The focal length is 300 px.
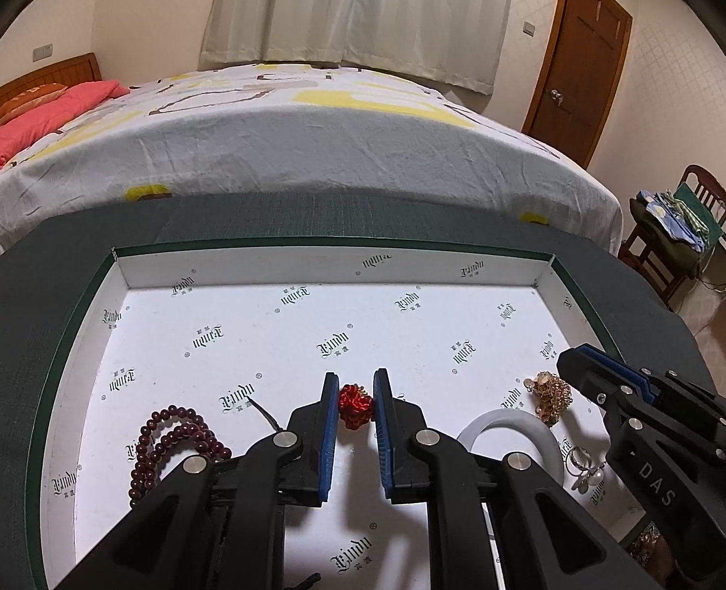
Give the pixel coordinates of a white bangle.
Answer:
[513,422]

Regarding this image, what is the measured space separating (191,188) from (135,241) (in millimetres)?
122

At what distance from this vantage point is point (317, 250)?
17.5cm

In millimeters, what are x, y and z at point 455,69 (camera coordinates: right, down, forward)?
(527, -1283, 1274)

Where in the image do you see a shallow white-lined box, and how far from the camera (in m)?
[334,274], 0.188 m

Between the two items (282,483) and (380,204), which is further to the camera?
(380,204)

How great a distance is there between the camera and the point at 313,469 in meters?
0.06

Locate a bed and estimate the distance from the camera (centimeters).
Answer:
[304, 143], 31.5 centimeters

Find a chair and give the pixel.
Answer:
(669, 240)

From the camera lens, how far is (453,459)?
63mm

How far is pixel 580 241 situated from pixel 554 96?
185.3cm

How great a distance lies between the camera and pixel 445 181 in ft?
1.18

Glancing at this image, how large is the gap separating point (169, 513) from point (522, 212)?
49.0cm

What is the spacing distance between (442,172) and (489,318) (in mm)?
237

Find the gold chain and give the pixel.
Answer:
(550, 395)

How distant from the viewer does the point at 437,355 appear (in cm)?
16.6

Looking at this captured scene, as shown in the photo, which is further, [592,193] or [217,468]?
[592,193]

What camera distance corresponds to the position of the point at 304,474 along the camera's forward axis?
6.2 cm

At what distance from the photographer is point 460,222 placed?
0.32 m

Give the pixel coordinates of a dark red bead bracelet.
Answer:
(173,444)

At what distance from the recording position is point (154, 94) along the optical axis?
0.58m

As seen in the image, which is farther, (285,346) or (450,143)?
(450,143)

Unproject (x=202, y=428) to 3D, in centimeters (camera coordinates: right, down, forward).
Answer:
(-7.1, 5.9, 10.9)
